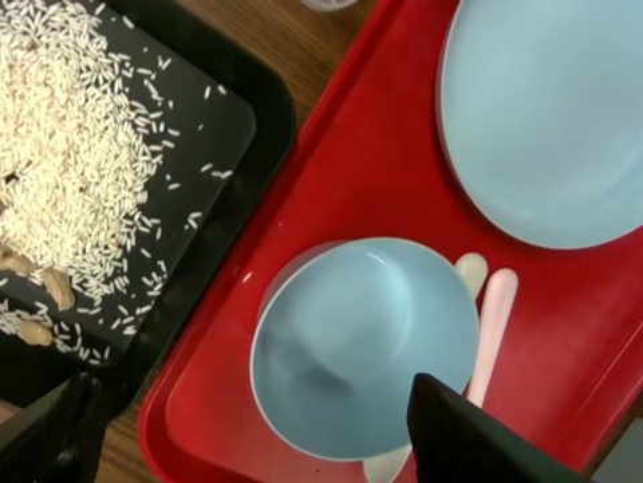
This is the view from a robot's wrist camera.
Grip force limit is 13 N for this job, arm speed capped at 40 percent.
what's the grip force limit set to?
The grip force limit is 13 N.
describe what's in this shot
A light blue bowl, a light blue plate and pale utensils sit on a red tray, next to a black tray with scattered rice and a few brown lumps, with dark gripper fingers at the bottom edge.
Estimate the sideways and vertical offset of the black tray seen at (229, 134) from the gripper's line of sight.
14 millimeters to the left, 23 millimeters up
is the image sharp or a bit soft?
A bit soft
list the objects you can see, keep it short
Bowl, plate, utensils, two trays, rice grains, small brown lumps, gripper fingers
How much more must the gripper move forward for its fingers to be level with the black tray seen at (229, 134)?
155 millimeters
